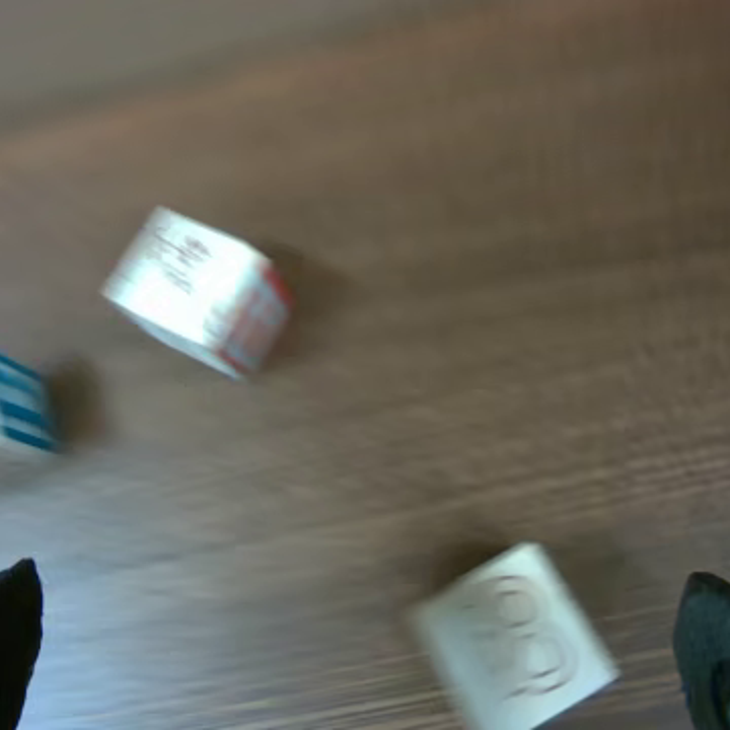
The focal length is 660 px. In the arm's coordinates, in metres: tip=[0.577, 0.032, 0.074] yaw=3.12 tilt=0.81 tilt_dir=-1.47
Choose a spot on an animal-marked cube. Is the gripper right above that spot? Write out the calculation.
Animal-marked cube: at (195, 284)
Where the gripper would land: (398, 613)
Error right in the image ~ -0.050 m
Error up in the image ~ 0.081 m
Image right, in the arm's axes = (cos(yaw), sin(yaw)) = (cos(3.12), sin(3.12)) = (-1.000, 0.022)
Image up, in the arm's axes = (-sin(yaw), cos(yaw)) = (-0.022, -1.000)
Move = error right * image right + error up * image up = -0.050 * (-1.000, 0.022) + 0.081 * (-0.022, -1.000) = (0.048, -0.082) m
Goal = tip + move = (0.577, 0.032) + (0.048, -0.082) = (0.625, -0.050) m
Distance to move = sqrt(0.048**2 + (-0.082)**2) = 0.095 m
Lined up (within 0.02 m)? 0.095 >= 0.02, so no
